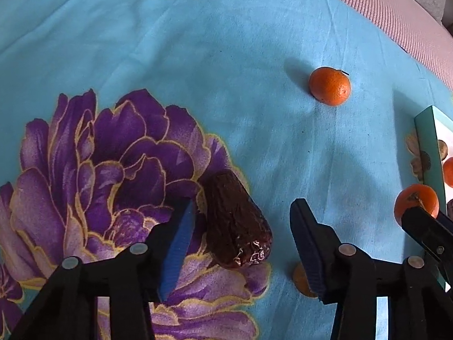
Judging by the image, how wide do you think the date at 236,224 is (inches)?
1.2 in.
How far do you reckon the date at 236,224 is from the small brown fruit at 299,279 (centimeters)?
5.7 cm.
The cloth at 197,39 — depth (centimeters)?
18.1 cm.
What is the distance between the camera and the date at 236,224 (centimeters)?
11.1 cm.
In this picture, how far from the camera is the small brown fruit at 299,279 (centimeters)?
12.2 cm.
